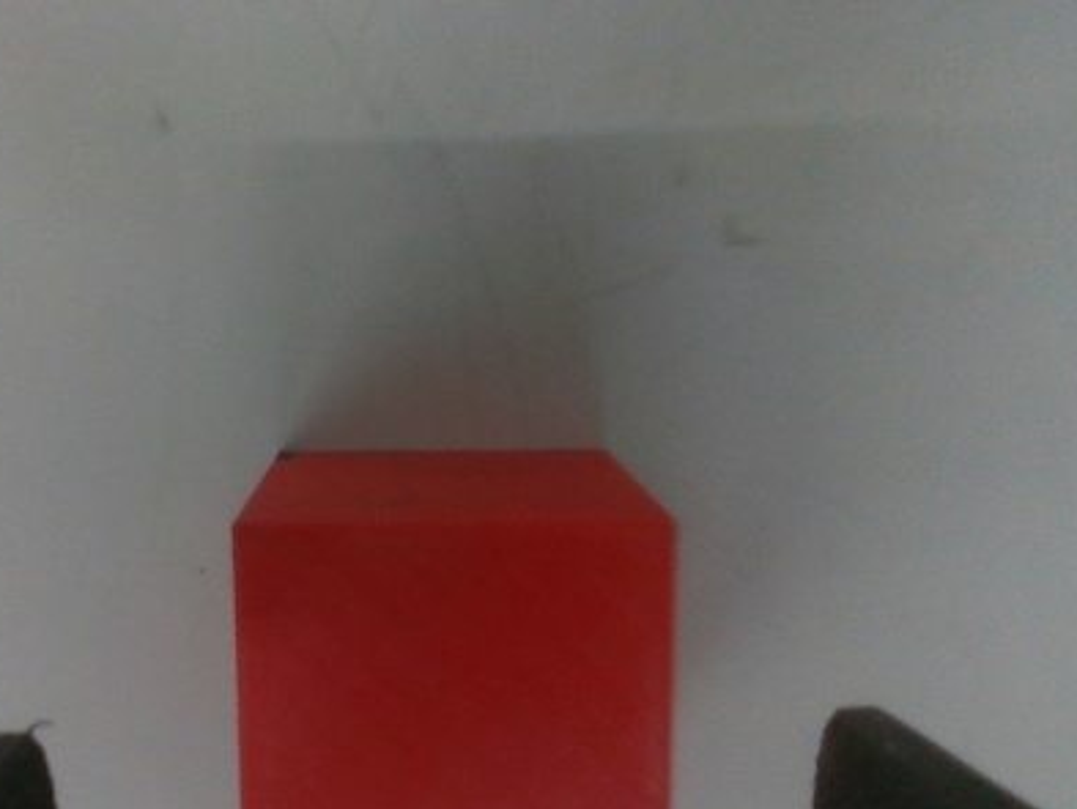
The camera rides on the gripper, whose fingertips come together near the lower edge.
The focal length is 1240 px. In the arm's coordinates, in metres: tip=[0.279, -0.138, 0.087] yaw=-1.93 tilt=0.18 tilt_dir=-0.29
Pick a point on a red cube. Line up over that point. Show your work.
Red cube: pixel (453, 695)
Where the gripper would land: (447, 765)
Gap right in the image ~ 0.000 m
Gap up in the image ~ 0.008 m
Image right, in the arm's axes = (cos(yaw), sin(yaw)) = (cos(-1.93), sin(-1.93)) = (-0.352, -0.936)
Image up, in the arm's axes = (-sin(yaw), cos(yaw)) = (0.936, -0.352)
Move = gap right * image right + gap up * image up = 0.000 * (-0.352, -0.936) + 0.008 * (0.936, -0.352) = (0.007, -0.003) m
Goal = tip + move = (0.279, -0.138) + (0.007, -0.003) = (0.286, -0.141) m
Length of the move = sqrt(0.007**2 + (-0.003)**2) = 0.008 m
Already lined up (within 0.02 m)? 0.008 < 0.02, so yes
